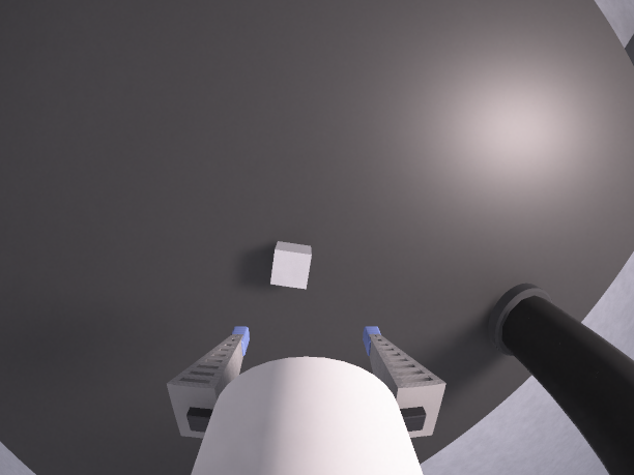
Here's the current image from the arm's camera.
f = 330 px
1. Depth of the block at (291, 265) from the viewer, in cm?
about 28.6 centimetres
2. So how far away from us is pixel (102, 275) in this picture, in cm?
about 31.5 centimetres
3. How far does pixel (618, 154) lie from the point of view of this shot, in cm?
about 30.7 centimetres
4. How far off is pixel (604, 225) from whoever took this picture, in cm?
about 32.7 centimetres
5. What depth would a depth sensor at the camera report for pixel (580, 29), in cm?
about 27.0 centimetres
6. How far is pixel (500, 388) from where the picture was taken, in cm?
about 37.0 centimetres
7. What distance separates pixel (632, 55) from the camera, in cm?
about 80.1 centimetres
